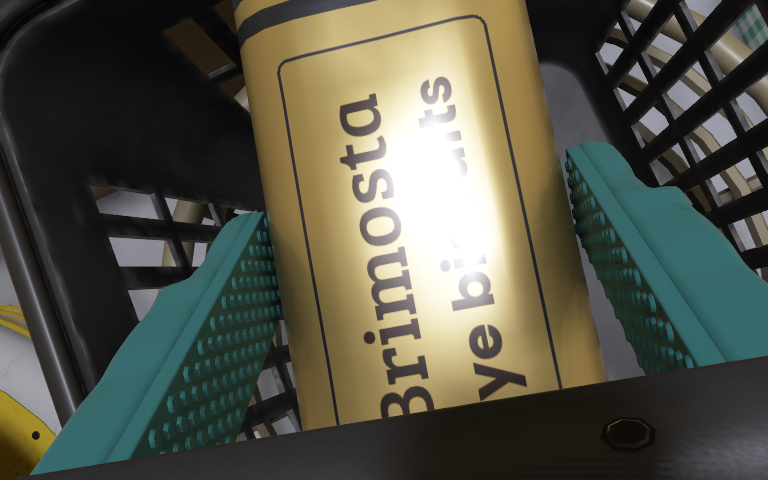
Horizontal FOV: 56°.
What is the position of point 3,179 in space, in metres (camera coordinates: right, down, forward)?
(-0.136, -0.022, 0.257)

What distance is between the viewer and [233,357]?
145 millimetres

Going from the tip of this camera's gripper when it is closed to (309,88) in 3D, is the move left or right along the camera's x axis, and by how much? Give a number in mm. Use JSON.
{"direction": "left", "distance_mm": 27}

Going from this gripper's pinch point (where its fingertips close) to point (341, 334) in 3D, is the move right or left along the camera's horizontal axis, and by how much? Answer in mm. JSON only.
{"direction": "left", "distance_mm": 19}

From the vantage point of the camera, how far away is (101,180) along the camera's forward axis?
30.7 centimetres

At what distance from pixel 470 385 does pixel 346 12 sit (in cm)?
9.0

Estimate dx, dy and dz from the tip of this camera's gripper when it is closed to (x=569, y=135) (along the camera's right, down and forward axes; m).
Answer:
(0.108, -0.061, 0.269)

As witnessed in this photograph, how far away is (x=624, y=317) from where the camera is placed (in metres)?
0.133

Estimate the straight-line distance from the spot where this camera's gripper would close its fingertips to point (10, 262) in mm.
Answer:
155

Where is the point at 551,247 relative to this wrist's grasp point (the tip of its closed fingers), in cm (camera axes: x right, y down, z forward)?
(2.8, 0.6, -2.7)

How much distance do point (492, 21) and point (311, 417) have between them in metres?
0.099

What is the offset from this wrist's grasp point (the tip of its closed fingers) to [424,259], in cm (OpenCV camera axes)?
(0.0, 0.9, -2.5)

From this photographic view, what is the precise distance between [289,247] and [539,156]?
0.061 m

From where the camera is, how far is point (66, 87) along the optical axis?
297 millimetres

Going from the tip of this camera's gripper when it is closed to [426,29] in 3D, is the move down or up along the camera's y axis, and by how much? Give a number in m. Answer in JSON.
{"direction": "up", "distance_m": 0.044}

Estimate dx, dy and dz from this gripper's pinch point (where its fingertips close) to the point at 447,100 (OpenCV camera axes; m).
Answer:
(0.005, -0.027, -0.023)

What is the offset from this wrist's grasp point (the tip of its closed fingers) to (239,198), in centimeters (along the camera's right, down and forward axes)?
(-9.6, -2.0, 24.6)

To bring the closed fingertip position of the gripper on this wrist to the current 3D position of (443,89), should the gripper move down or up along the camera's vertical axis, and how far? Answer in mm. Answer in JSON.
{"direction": "up", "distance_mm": 29}

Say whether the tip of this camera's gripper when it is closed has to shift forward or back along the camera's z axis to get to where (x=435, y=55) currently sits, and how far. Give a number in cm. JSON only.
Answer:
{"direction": "back", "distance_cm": 2.2}

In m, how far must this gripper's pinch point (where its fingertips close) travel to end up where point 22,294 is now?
0.151
